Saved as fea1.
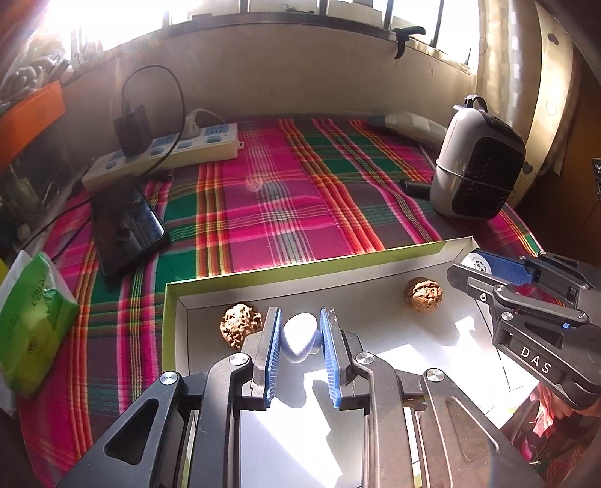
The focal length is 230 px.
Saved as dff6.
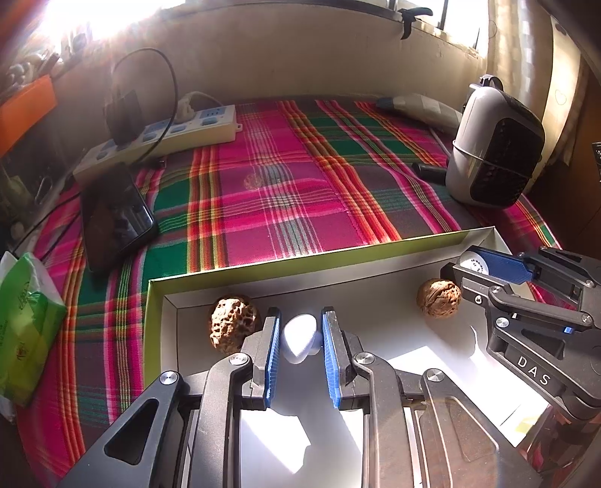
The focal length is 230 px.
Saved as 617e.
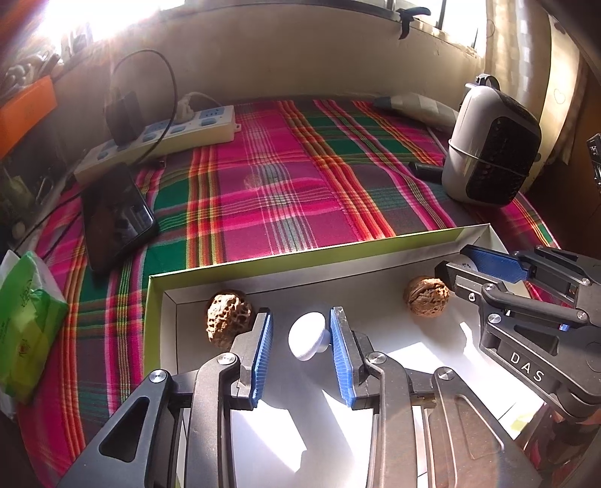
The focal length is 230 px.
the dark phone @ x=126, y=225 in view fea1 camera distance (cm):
18.4
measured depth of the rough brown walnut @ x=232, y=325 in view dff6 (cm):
9.9
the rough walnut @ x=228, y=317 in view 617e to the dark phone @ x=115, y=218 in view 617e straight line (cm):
16.5
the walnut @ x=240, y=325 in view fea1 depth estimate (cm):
11.8
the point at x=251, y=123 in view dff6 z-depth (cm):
28.0
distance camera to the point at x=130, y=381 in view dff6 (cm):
9.8
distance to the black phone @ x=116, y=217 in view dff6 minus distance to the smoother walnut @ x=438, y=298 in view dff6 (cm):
4.5
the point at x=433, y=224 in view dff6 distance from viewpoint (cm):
18.2
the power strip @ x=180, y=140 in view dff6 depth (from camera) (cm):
22.4
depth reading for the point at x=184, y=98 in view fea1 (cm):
30.6
